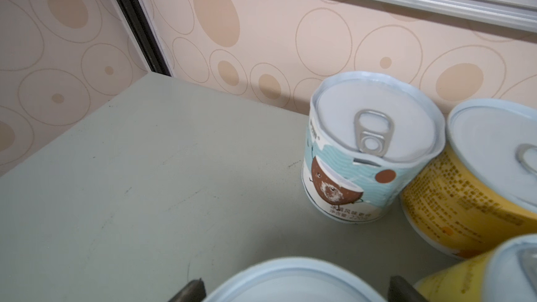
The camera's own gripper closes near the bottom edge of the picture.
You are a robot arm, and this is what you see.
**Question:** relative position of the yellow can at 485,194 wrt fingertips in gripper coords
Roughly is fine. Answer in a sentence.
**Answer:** The move is 9 centimeters to the right, 3 centimeters up and 2 centimeters forward.

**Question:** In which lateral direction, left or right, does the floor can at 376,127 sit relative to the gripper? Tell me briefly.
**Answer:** Right.

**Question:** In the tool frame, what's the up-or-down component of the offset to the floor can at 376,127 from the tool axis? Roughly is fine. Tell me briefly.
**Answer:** Roughly 6 centimeters up.

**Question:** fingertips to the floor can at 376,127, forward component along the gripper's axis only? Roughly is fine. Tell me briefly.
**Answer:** 5 centimeters.

